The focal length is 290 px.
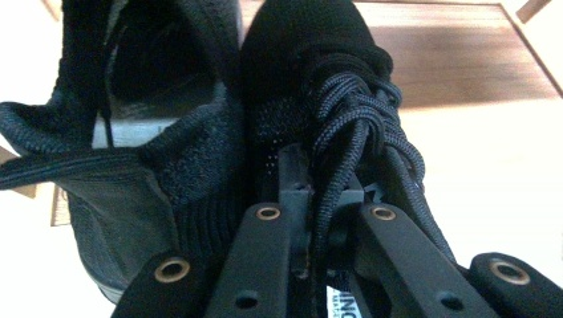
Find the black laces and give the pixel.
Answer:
(359, 119)

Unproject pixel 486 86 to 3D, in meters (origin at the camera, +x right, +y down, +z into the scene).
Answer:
(0.192, -0.068, 0.267)

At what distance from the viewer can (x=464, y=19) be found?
0.305 metres

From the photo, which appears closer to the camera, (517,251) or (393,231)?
(393,231)

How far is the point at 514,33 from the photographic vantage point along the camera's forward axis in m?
0.308

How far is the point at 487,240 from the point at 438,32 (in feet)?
0.672

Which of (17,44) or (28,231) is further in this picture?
(17,44)

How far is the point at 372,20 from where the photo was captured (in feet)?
0.918

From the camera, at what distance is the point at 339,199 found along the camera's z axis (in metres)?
0.081

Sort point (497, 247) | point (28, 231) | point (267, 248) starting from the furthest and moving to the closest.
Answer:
point (497, 247) → point (28, 231) → point (267, 248)

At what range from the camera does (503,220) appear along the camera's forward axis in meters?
0.214

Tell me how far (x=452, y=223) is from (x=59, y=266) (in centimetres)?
24.8

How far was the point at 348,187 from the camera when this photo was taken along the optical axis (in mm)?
82

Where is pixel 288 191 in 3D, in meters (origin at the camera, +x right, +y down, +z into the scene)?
(0.002, 0.009, 0.079)

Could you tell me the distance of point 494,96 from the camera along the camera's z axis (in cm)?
26.4

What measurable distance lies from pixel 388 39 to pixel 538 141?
15.9 cm

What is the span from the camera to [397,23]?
0.284 meters
